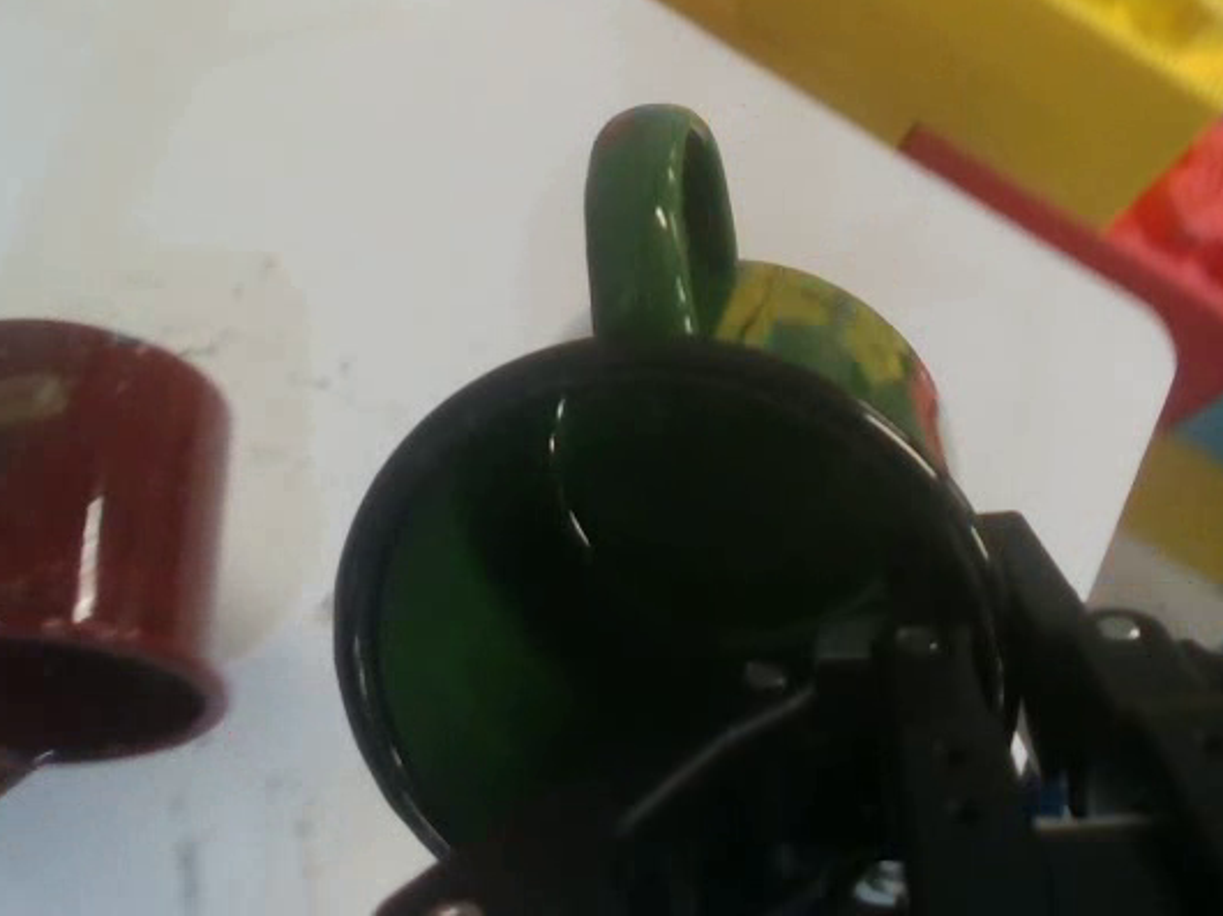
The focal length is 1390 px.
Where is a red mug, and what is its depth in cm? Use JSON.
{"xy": [95, 430], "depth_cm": 34.3}
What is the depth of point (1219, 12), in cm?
83.0
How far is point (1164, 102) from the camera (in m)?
0.863
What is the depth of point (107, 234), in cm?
49.1
